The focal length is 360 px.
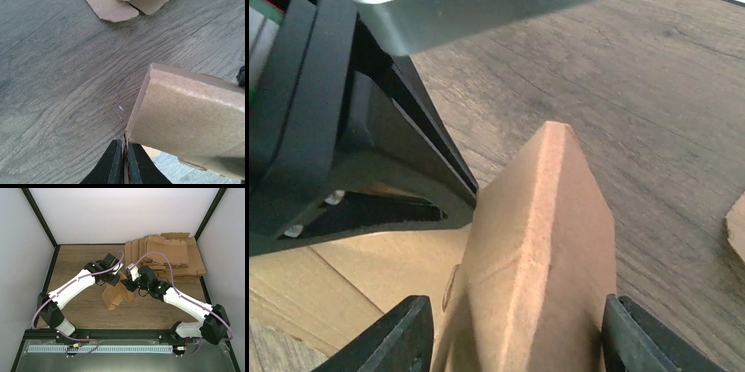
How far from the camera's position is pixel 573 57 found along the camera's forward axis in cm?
45.6

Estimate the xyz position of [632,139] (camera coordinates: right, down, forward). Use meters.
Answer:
(0.141, -0.049, 0.370)

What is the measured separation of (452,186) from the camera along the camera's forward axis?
113mm

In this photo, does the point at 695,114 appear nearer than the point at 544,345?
No

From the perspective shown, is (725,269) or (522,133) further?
(522,133)

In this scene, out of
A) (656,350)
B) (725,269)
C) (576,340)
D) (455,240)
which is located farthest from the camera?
(725,269)

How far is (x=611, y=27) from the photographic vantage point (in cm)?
47.4

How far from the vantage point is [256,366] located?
326mm

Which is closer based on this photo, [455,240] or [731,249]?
[455,240]

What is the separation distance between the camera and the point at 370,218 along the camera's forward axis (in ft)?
0.40

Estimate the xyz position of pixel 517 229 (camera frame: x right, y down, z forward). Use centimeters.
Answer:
(0.5, 1.1, 9.0)

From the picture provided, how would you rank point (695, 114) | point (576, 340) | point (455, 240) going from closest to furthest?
point (576, 340) → point (455, 240) → point (695, 114)

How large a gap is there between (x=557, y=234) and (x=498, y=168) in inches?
11.83

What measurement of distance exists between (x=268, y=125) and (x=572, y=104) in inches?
15.25

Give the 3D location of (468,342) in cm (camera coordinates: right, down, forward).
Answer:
(-0.7, 3.9, 9.0)

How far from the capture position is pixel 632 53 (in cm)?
43.9

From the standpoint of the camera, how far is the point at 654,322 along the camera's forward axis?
0.239 ft

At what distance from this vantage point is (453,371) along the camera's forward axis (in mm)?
91

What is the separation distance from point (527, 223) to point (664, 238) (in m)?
0.26

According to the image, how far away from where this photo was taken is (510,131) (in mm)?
411

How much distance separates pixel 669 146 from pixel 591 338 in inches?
12.34

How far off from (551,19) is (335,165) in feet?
1.67

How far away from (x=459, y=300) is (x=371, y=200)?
0.152ft
